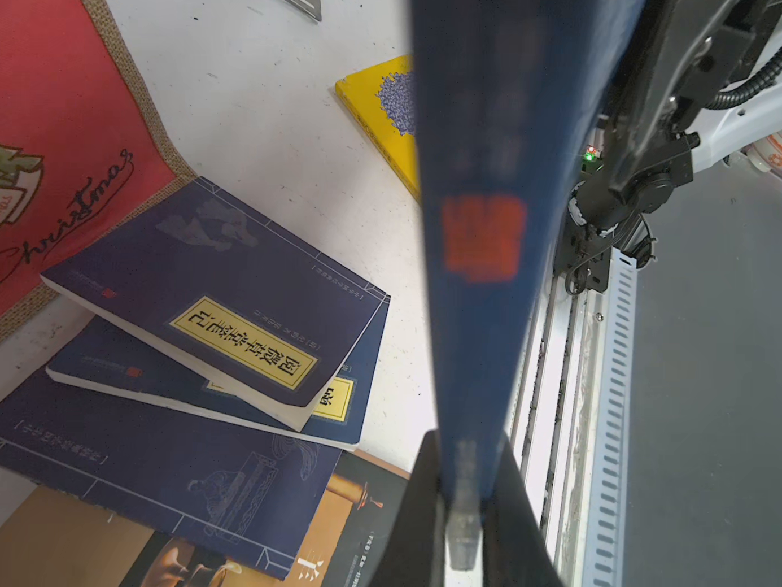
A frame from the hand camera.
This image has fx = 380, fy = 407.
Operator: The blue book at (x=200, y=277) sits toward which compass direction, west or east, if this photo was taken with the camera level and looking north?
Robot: West.
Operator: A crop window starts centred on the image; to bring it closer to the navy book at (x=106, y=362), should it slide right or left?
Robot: Left.
